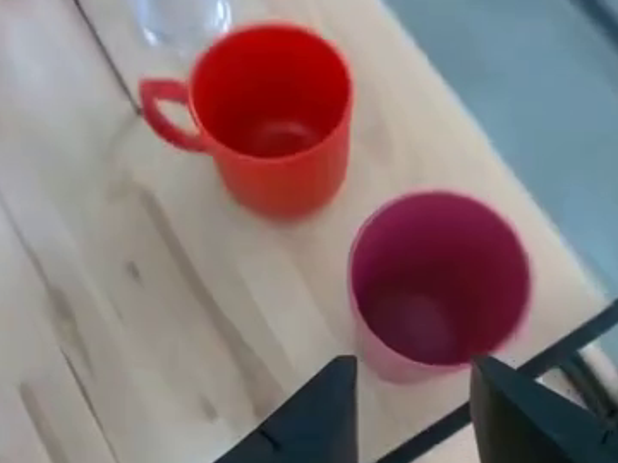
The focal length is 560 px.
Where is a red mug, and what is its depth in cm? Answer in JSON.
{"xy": [265, 90], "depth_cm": 33.9}
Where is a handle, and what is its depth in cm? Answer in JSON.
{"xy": [162, 90], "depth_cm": 30.4}
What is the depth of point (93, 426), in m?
0.46
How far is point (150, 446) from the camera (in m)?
0.46
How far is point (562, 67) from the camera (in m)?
1.64
